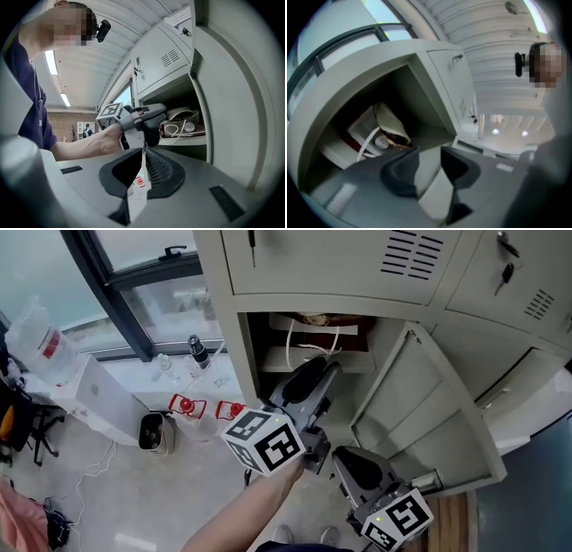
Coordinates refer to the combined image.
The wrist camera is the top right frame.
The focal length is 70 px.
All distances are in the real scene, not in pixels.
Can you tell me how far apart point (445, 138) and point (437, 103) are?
14.7cm

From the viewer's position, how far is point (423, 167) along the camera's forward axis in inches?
7.70

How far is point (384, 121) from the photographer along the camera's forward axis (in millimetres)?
171

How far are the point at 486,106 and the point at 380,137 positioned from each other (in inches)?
73.16

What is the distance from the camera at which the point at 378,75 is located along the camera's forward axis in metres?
0.067

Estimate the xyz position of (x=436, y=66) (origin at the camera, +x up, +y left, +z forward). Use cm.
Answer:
(9.9, -1.4, 12.4)

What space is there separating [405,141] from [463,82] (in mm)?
340

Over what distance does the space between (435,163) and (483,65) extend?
1671mm

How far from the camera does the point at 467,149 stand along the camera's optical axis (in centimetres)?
18.1

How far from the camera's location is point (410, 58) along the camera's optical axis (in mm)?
92

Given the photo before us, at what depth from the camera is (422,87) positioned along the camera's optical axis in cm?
12.9

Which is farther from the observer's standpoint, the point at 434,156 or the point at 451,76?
the point at 434,156

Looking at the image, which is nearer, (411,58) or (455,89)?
(411,58)

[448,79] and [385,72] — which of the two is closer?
[385,72]

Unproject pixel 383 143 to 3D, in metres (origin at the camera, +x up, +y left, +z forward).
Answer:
(-0.130, 0.202, 0.244)

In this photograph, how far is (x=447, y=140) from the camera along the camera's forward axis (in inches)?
8.77

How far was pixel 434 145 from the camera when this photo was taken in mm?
238
